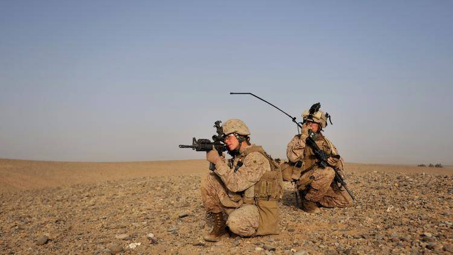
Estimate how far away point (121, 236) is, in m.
7.520
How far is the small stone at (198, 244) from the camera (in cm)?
649.6
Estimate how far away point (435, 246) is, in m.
5.305
